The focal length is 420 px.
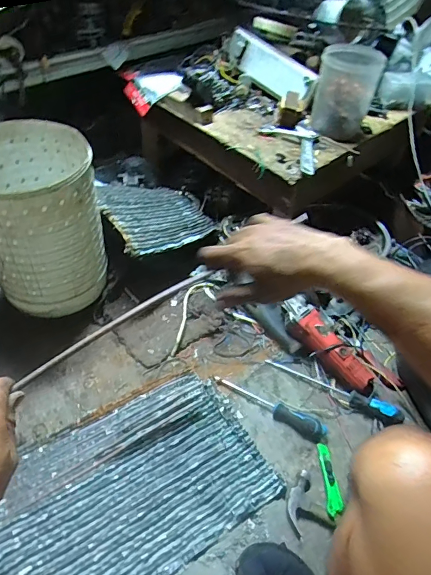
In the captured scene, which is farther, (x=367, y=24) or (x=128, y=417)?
(x=367, y=24)

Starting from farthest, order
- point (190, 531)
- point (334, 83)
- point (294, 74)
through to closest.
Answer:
point (294, 74) > point (334, 83) > point (190, 531)

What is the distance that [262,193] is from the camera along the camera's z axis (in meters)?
1.04

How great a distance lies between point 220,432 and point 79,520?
29.6 centimetres

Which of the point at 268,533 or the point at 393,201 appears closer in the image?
the point at 268,533

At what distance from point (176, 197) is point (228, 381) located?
551mm

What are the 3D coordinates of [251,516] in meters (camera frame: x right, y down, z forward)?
(0.065, 0.410, 0.761)

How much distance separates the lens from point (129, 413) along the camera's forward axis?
33.96 inches

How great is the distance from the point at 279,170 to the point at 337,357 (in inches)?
17.19

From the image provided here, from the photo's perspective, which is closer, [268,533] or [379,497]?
[379,497]

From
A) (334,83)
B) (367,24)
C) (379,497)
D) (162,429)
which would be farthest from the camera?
(367,24)

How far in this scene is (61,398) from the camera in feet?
2.92

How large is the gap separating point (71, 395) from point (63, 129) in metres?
0.56

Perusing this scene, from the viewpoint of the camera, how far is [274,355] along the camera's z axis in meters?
1.00

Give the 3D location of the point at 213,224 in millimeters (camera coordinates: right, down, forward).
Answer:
(-7, -173, 1154)

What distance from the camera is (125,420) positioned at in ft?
2.80

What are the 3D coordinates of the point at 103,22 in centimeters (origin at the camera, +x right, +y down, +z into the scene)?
(-28.0, -66.2, 106.1)

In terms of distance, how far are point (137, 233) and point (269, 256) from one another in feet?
1.98

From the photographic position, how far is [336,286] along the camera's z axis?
0.41 meters

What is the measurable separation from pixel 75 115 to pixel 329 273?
1155mm

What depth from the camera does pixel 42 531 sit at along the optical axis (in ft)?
2.35

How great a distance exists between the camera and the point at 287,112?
1.08 meters

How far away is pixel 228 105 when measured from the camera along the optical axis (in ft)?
3.71
